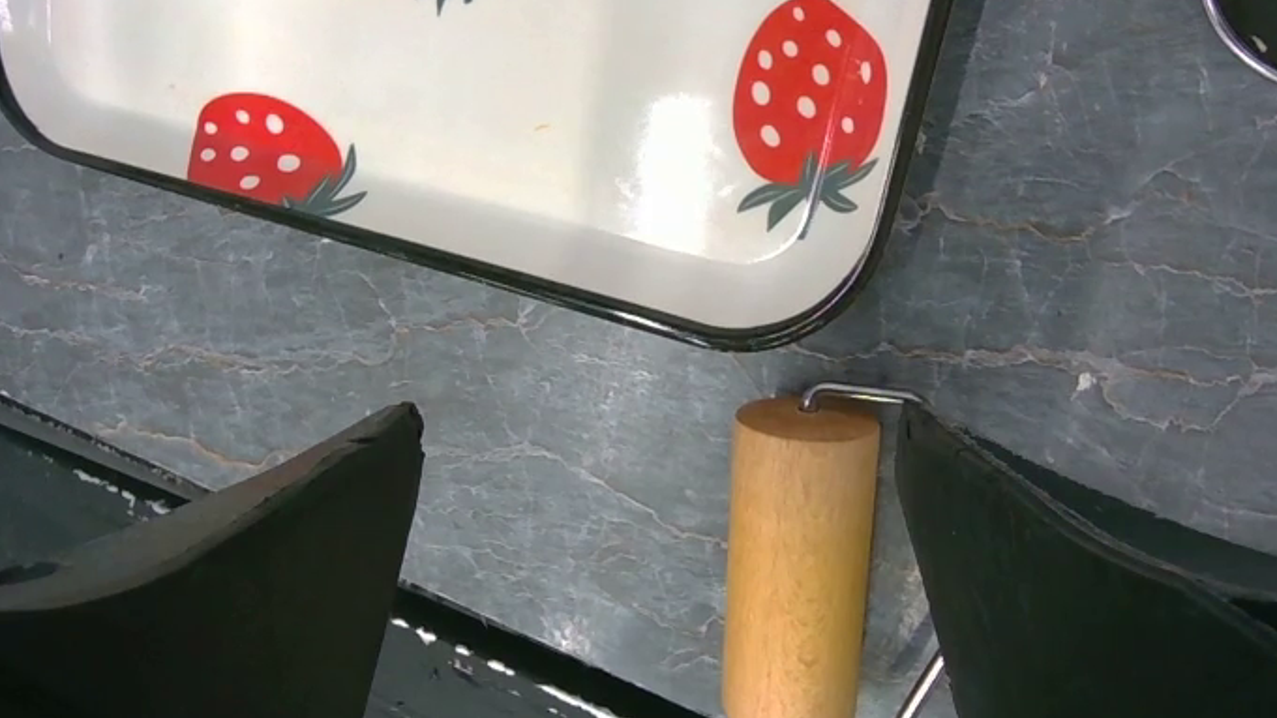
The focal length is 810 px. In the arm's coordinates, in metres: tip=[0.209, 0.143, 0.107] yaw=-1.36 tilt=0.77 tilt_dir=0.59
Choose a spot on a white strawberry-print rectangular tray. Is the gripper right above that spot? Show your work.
White strawberry-print rectangular tray: at (570, 94)
Where the gripper would land: (766, 336)
Error right in the picture ~ -0.065 m
Error up in the picture ~ 0.070 m
Picture right, in the arm's axes = (cos(yaw), sin(yaw)) = (cos(-1.36), sin(-1.36)) = (0.209, -0.978)
Picture up, in the arm's axes = (-sin(yaw), cos(yaw)) = (0.978, 0.209)
Move = error right * picture right + error up * picture up = -0.065 * (0.209, -0.978) + 0.070 * (0.978, 0.209) = (0.055, 0.078) m
Target = tip + move = (0.209, 0.143) + (0.055, 0.078) = (0.264, 0.221) m
Length of the move = sqrt(0.055**2 + 0.078**2) = 0.095 m
Lined up (within 0.02 m)? 0.095 >= 0.02, so no
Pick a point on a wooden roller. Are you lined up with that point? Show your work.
Wooden roller: at (803, 450)
Where the gripper would land: (766, 336)
Error right in the picture ~ 0.015 m
Error up in the picture ~ -0.026 m
Picture right, in the arm's axes = (cos(yaw), sin(yaw)) = (cos(-1.36), sin(-1.36)) = (0.209, -0.978)
Picture up, in the arm's axes = (-sin(yaw), cos(yaw)) = (0.978, 0.209)
Move = error right * picture right + error up * picture up = 0.015 * (0.209, -0.978) + (-0.026) * (0.978, 0.209) = (-0.022, -0.020) m
Target = tip + move = (0.209, 0.143) + (-0.022, -0.020) = (0.187, 0.123) m
Length of the move = sqrt((-0.022)**2 + (-0.020)**2) = 0.030 m
Lined up (within 0.02 m)? 0.030 >= 0.02, so no
